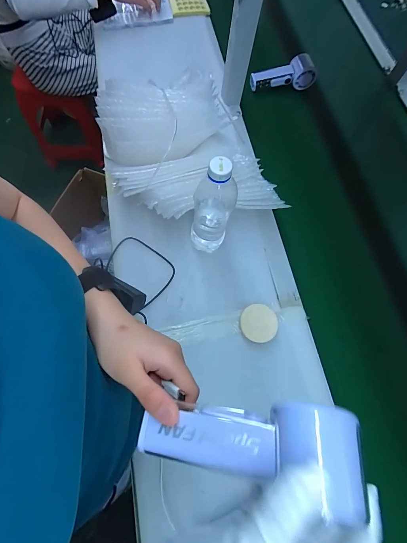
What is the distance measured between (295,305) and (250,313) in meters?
0.10

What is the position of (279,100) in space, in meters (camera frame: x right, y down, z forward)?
(0.197, -0.450, 0.728)

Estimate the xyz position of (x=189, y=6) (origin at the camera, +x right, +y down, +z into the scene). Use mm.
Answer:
(-42, -787, 786)

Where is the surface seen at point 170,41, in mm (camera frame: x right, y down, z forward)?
(-98, -674, 779)

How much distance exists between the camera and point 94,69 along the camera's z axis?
1058 mm

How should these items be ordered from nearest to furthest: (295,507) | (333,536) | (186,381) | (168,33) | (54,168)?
(295,507)
(333,536)
(186,381)
(168,33)
(54,168)

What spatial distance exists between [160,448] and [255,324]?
0.30 m

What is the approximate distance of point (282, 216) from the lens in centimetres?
74.2

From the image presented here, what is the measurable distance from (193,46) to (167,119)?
1.565ft

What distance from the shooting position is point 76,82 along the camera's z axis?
41.85 inches

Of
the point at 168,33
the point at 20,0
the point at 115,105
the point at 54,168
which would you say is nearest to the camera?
the point at 115,105

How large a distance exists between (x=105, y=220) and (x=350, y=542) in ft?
3.98

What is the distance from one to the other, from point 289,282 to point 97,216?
945mm

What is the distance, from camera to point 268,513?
16.8 centimetres

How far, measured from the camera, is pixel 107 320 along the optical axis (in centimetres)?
25.8

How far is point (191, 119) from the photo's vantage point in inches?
20.23

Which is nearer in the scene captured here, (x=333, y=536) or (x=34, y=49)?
(x=333, y=536)

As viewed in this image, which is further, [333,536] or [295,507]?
[333,536]

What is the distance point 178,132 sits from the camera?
0.53 meters

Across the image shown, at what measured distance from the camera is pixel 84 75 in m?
1.05

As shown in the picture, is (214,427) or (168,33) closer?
(214,427)

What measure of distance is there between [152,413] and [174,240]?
14.77 inches

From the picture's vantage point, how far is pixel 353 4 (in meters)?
0.86
